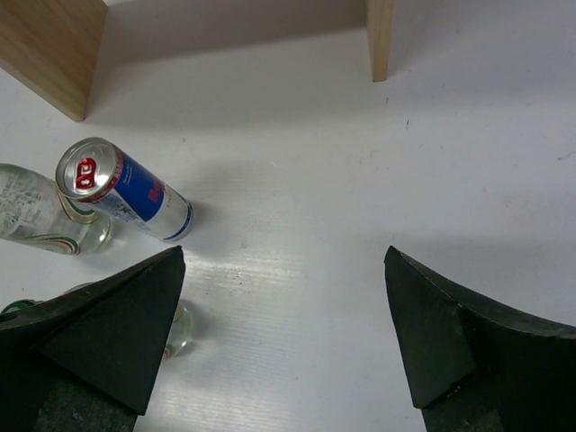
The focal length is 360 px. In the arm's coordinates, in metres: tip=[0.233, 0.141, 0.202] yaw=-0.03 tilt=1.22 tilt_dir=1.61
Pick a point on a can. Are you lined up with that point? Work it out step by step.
Can: at (99, 175)
Going straight down, the gripper lands at: (335, 301)
Offset right in the picture ≈ -0.155 m
Offset up in the picture ≈ 0.080 m
Picture right, in the arm's axes = (cos(yaw), sin(yaw)) = (cos(-0.03), sin(-0.03)) = (1.000, -0.030)
Picture up, in the arm's axes = (-sin(yaw), cos(yaw)) = (0.030, 1.000)
Move = offset right · picture right + offset up · picture up = -0.155 · (1.000, -0.030) + 0.080 · (0.030, 1.000) = (-0.153, 0.085) m
New position = tip + move = (0.233, 0.141) + (-0.153, 0.085) = (0.080, 0.226) m
Length of the move = √((-0.153)² + 0.085²) = 0.175 m
Lined up (within 0.02 m)? 0.175 ≥ 0.02, so no
